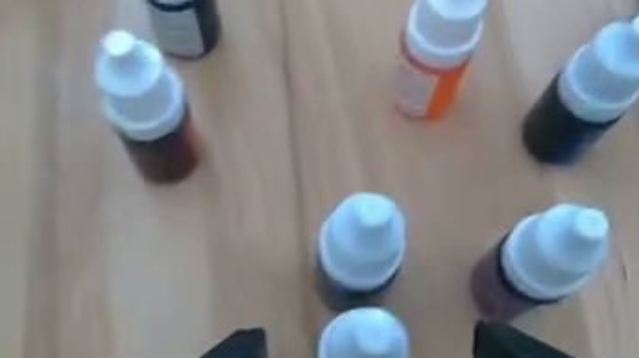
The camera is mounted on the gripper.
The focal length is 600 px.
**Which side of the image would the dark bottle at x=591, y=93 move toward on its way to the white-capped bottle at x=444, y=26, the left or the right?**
Left.

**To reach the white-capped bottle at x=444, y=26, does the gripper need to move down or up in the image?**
Up.

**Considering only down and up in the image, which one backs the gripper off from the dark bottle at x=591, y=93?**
Down.

